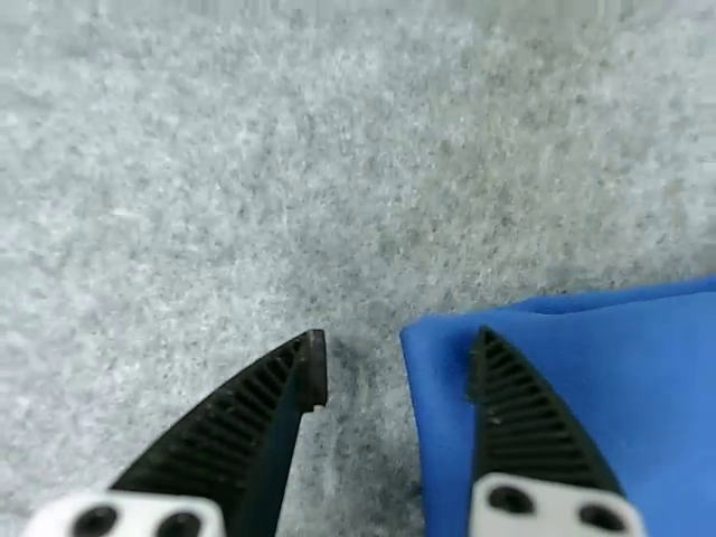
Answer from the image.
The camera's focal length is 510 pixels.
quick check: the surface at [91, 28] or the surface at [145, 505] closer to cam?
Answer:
The surface at [145, 505]
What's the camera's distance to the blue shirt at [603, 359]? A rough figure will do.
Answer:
13cm
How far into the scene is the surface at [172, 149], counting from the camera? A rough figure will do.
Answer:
12cm
